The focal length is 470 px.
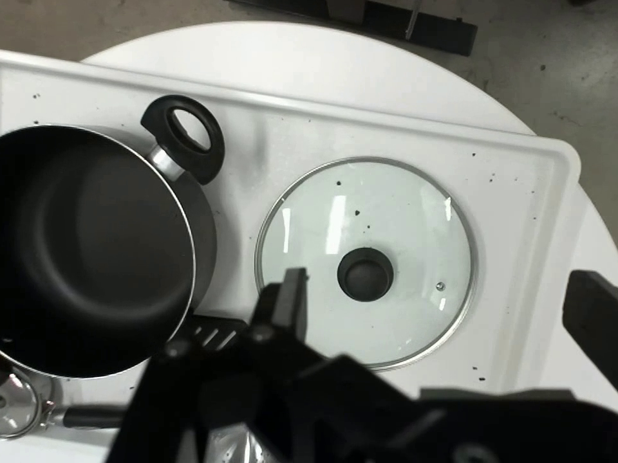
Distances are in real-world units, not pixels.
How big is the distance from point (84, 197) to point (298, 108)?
0.273 metres

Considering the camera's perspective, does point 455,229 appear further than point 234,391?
Yes

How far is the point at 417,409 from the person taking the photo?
0.275 feet

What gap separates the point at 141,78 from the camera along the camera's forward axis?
50.5cm

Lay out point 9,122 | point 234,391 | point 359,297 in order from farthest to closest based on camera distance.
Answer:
point 9,122
point 359,297
point 234,391

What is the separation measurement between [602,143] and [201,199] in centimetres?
108.9

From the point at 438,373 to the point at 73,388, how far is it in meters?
0.450

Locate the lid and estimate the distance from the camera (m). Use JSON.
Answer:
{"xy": [364, 206], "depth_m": 0.520}

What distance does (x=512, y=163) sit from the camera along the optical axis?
486 mm

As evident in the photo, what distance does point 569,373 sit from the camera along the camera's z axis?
518 millimetres

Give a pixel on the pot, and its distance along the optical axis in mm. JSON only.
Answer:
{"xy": [74, 251], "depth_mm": 580}

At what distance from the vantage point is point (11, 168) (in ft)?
1.654

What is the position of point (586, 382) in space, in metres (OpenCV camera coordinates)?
(0.317, 0.174, 0.518)

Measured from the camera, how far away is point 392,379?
0.548 m

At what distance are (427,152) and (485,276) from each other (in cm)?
15.3

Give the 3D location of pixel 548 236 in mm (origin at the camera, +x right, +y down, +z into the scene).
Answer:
(252, 6, 478)

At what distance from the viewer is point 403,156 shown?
1.653 feet

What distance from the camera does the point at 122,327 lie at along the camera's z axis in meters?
0.572

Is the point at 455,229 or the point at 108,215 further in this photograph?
the point at 108,215
